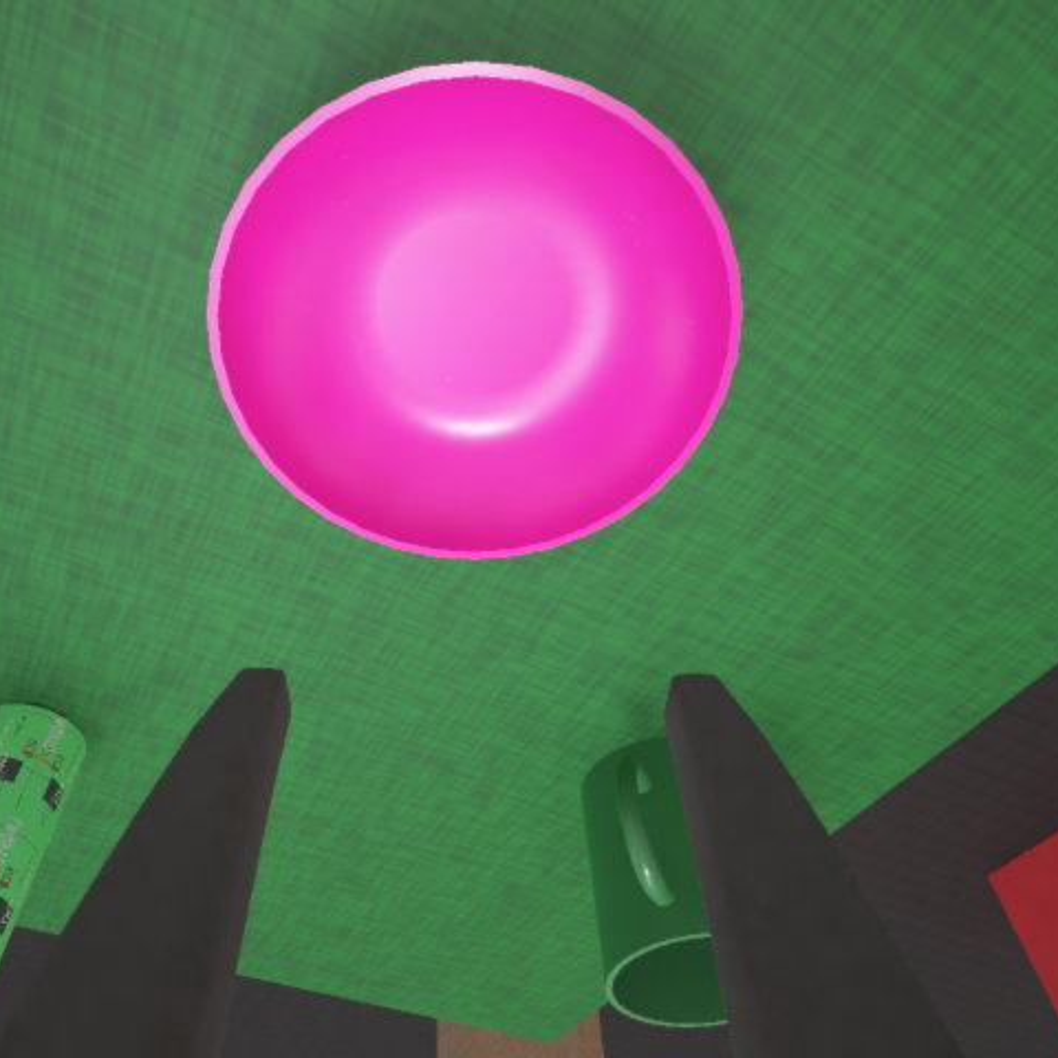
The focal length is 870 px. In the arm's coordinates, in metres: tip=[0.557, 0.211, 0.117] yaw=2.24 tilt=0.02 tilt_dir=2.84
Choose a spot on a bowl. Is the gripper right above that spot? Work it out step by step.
Bowl: pixel (474, 309)
Going straight down, the gripper lands at: (469, 273)
Gap right in the picture ≈ 0.002 m
Gap up in the picture ≈ -0.013 m
Picture right, in the arm's axes = (cos(yaw), sin(yaw)) = (cos(2.24), sin(2.24)) = (-0.620, 0.784)
Picture up, in the arm's axes = (-sin(yaw), cos(yaw)) = (-0.784, -0.620)
Move = gap right × picture right + gap up × picture up = 0.002 × (-0.620, 0.784) + (-0.013) × (-0.784, -0.620) = (0.009, 0.010) m
New position = tip + move = (0.557, 0.211) + (0.009, 0.010) = (0.566, 0.221) m
Distance to move = √(0.009² + 0.010²) = 0.013 m
Lined up (within 0.02 m)? 0.013 < 0.02, so yes
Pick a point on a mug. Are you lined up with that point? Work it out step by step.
Mug: pixel (666, 902)
Going straight down, the gripper lands at: (469, 273)
Gap right in the picture ≈ 0.085 m
Gap up in the picture ≈ -0.242 m
Picture right, in the arm's axes = (cos(yaw), sin(yaw)) = (cos(2.24), sin(2.24)) = (-0.620, 0.784)
Picture up, in the arm's axes = (-sin(yaw), cos(yaw)) = (-0.784, -0.620)
Move = gap right × picture right + gap up × picture up = 0.085 × (-0.620, 0.784) + (-0.242) × (-0.784, -0.620) = (0.137, 0.217) m
New position = tip + move = (0.557, 0.211) + (0.137, 0.217) = (0.694, 0.428) m
Distance to move = √(0.137² + 0.217²) = 0.257 m
Lined up (within 0.02 m)? 0.257 ≥ 0.02, so no
